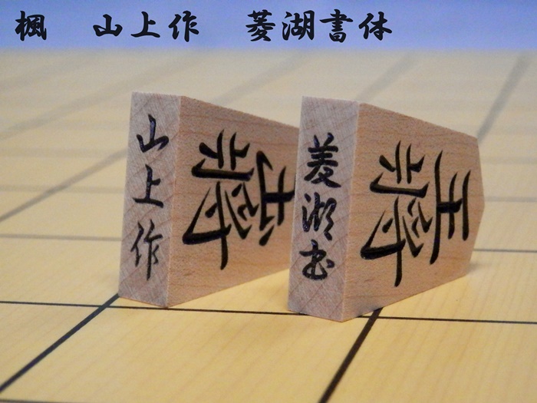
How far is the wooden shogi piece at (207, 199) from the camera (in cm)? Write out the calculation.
Endpoints: (175, 95), (175, 305)
Physical size ≈ 3.1 cm
Apparent size = 305 - 95 = 210 px
Focal length ≈ 1360 px
Depth = focal length * physical size / apparent size = 1360 * 3.1 / 210 = 20.1 cm
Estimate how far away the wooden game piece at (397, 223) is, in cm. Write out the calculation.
Endpoints: (345, 100), (345, 321)
Physical size ≈ 3.1 cm
Apparent size = 321 - 100 = 221 px
Depth = focal length * physical size / apparent size = 1360 * 3.1 / 221 = 19.1 cm
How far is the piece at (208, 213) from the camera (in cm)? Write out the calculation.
Endpoints: (173, 95), (173, 306)
Physical size ≈ 3.1 cm
Apparent size = 306 - 95 = 211 px
Depth = focal length * physical size / apparent size = 1360 * 3.1 / 211 = 20.0 cm
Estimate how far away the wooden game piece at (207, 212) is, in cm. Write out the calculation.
Endpoints: (175, 95), (175, 305)
Physical size ≈ 3.1 cm
Apparent size = 305 - 95 = 210 px
Depth = focal length * physical size / apparent size = 1360 * 3.1 / 210 = 20.1 cm
